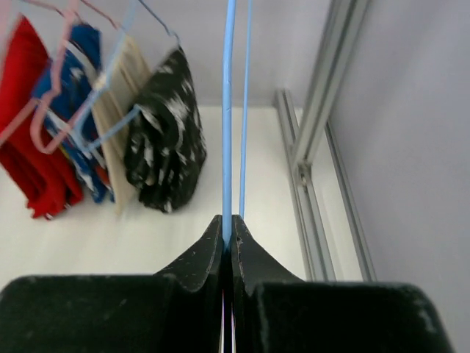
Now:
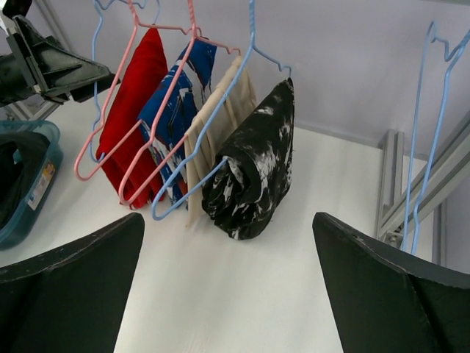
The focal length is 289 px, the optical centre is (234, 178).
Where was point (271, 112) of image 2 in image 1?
[170, 71]
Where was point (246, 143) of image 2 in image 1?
[153, 92]
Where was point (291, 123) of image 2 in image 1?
[191, 85]
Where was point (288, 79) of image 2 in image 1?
[178, 46]
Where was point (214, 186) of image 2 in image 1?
[134, 150]
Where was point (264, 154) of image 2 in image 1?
[172, 99]
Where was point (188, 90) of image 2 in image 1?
[80, 70]
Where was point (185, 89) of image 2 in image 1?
[76, 69]
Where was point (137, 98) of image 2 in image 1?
[25, 85]
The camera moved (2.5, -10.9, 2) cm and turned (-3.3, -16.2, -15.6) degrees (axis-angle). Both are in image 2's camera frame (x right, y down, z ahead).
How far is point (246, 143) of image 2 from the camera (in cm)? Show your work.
Match in image 1: (153, 92)
Lens distortion: small
With the camera's turn undone = (153, 92) rotated by (3.3, 16.2, 15.6) degrees = (263, 69)
Disparity in y = 69 - 143 = -74 px
Pixels from centre = 69 - 178 = -109 px
Depth = (focal length * move down - pixels from centre * move ahead) / disparity = (289 * (-10.9) - (-109) * 2) / (-74) = (-3150.1 - (-218)) / (-74) = -2932.1 / (-74) = 39.6 cm
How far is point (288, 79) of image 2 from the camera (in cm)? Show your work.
Match in image 1: (178, 46)
Lens distortion: small
With the camera's turn undone = (178, 46) rotated by (3.3, 16.2, 15.6) degrees = (300, 26)
Disparity in y = 26 - 79 = -53 px
Pixels from centre = 26 - 178 = -152 px
Depth = (focal length * move down - pixels from centre * move ahead) / disparity = (289 * (-10.9) - (-152) * 2) / (-53) = (-3150.1 - (-304)) / (-53) = -2846.1 / (-53) = 53.7 cm
